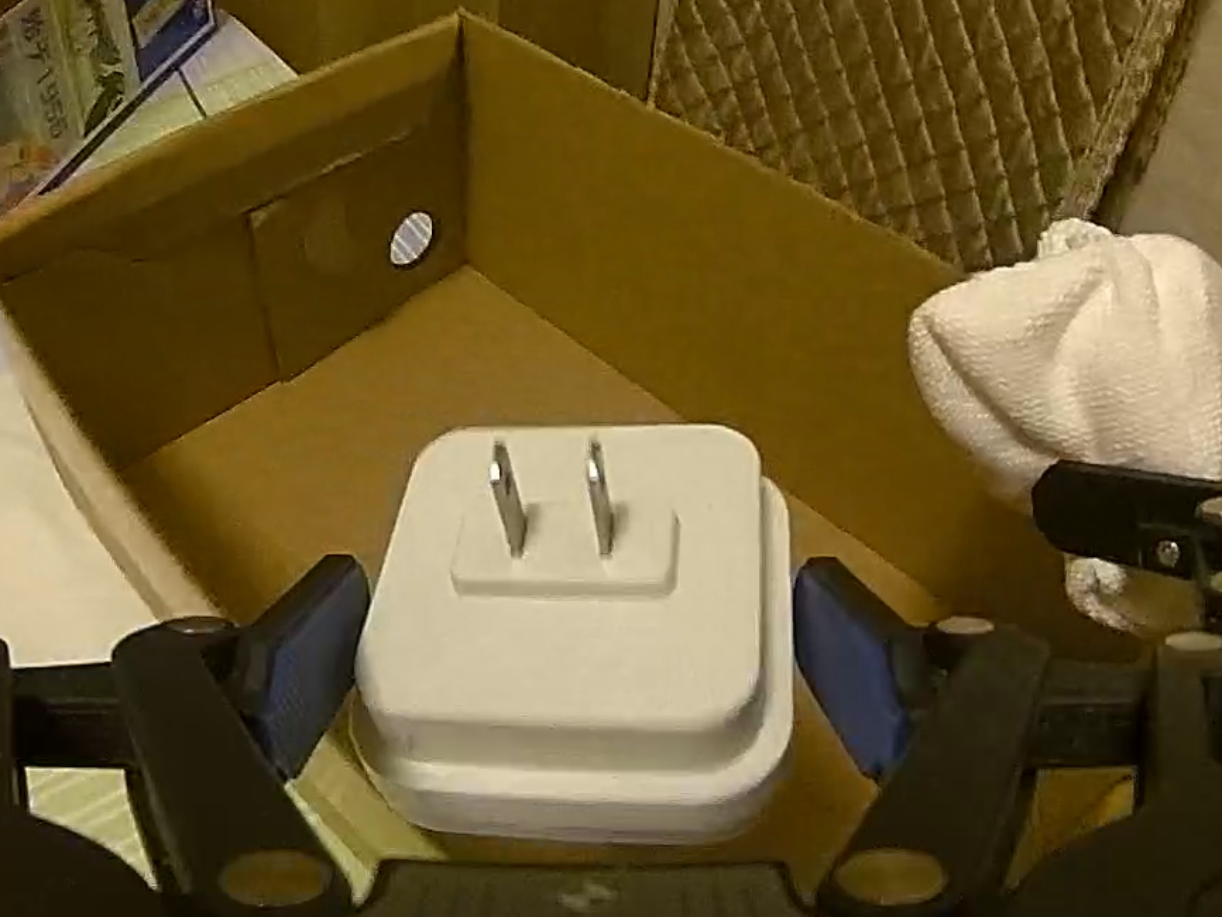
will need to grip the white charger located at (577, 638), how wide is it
5.4 centimetres
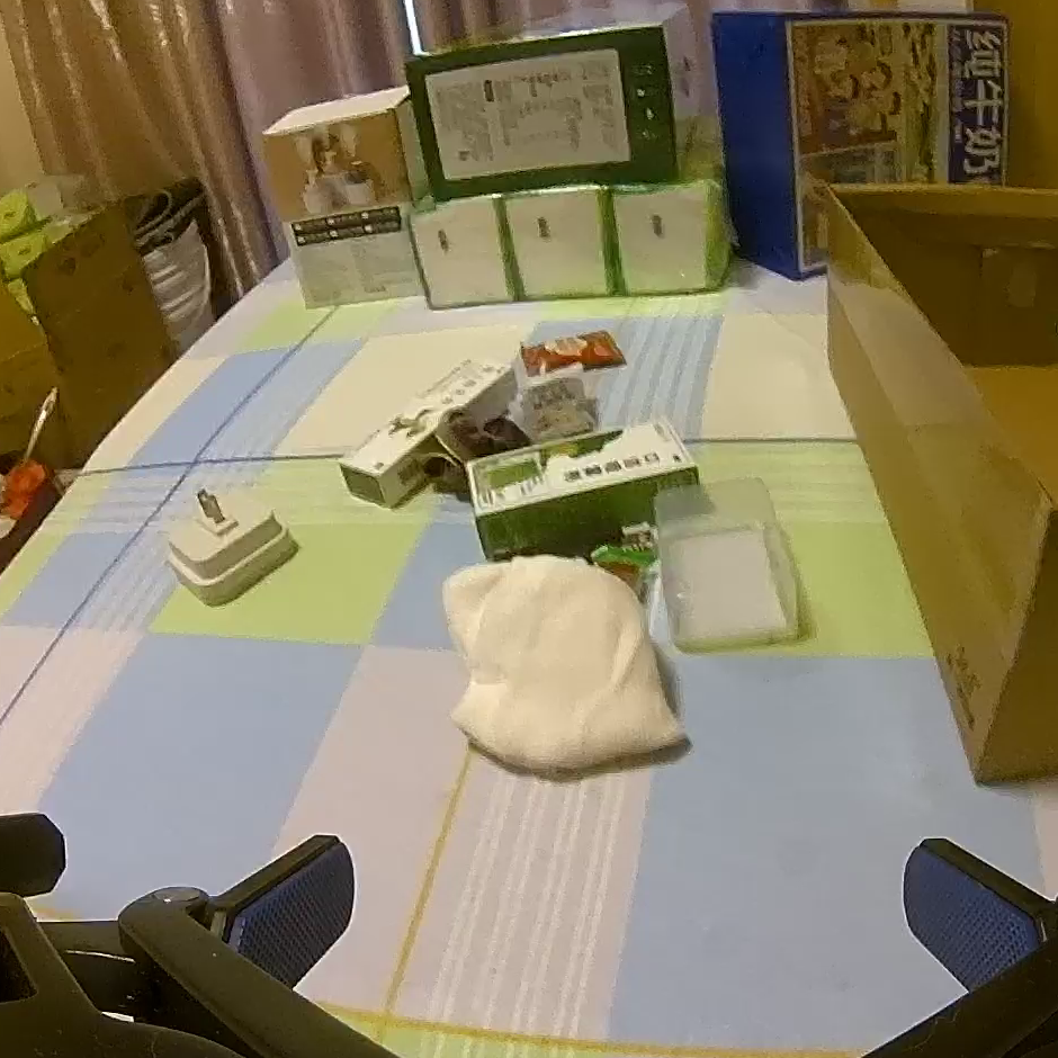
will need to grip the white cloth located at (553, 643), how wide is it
7.3 centimetres
